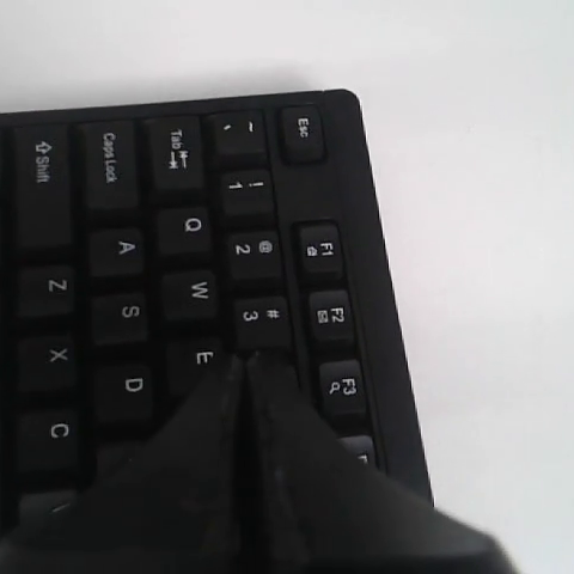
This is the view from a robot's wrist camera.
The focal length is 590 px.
Across and up/down, how far is the keyboard located at (81, 256) from where the TCP is pointing? Report lengths in m. Answer in a sentence. Answer: The move is 0.043 m left and 0.019 m up.
How much reach is still needed along the approach axis to get level with the keyboard located at (81, 256)? Report lengths in m. Tell me briefly. Answer: Roughly 0.051 m ahead of the tips.
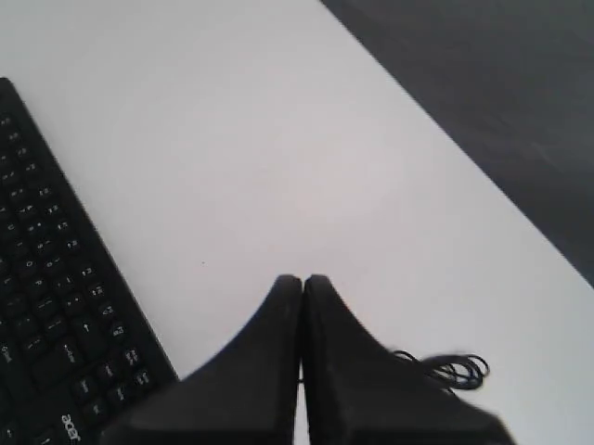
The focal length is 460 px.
Across and up/down, how far is the keyboard located at (83, 357) from where the TCP is pointing? Report lengths in m. Answer in a sentence. Answer: The move is 0.163 m left and 0.161 m down.
How much reach is still needed along the approach axis to get level with the keyboard located at (83, 357)? Report lengths in m. Tell me briefly. Answer: Roughly 0.193 m ahead of the tips.
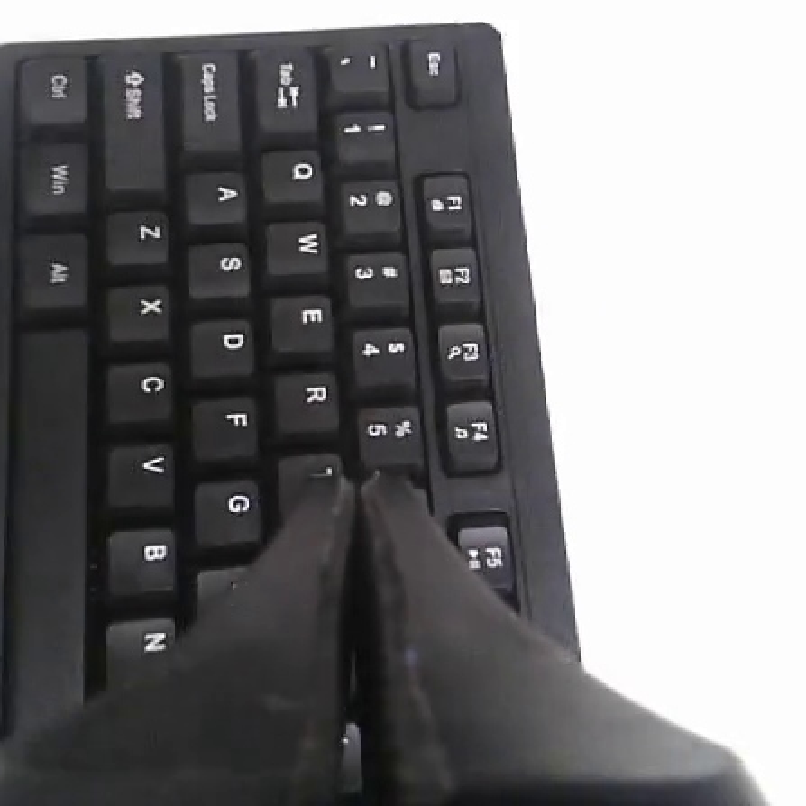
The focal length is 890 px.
Across and up/down, how far is the keyboard located at (235, 278) from where the TCP is pointing? Report lengths in m. Answer in a sentence. Answer: The move is 0.026 m left and 0.014 m up.
How much reach is still needed along the approach axis to get level with the keyboard located at (235, 278)? Report lengths in m. Tell me briefly. Answer: Roughly 0.101 m ahead of the tips.
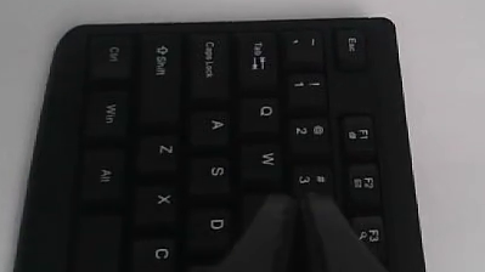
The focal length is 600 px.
How much reach is still needed along the approach axis to get level with the keyboard located at (173, 125)? Report lengths in m. Tell me briefly. Answer: Roughly 0.107 m ahead of the tips.
